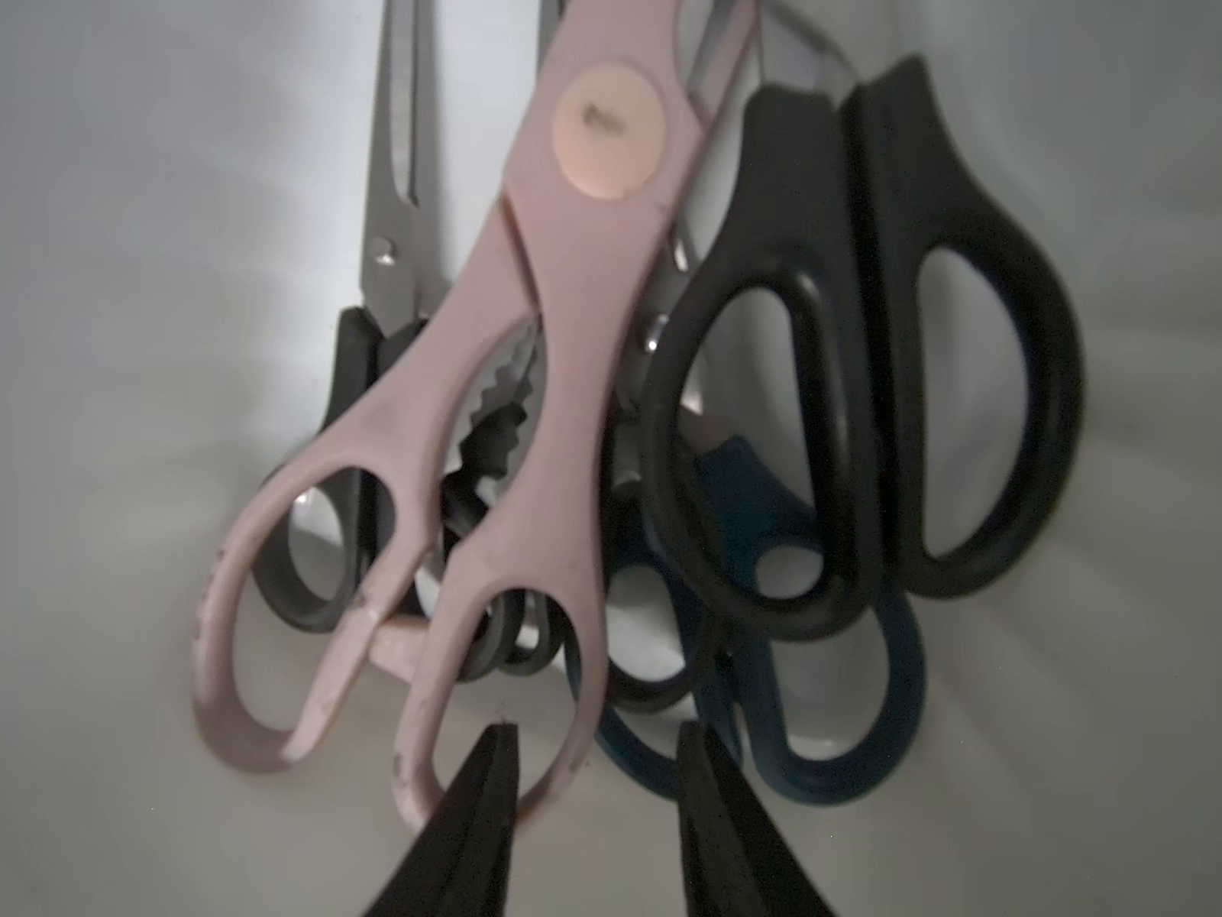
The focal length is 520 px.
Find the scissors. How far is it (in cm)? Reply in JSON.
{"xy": [857, 196], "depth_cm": 6.7}
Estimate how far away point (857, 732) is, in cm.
11.2
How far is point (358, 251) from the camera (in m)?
0.10
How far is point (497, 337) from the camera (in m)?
0.08
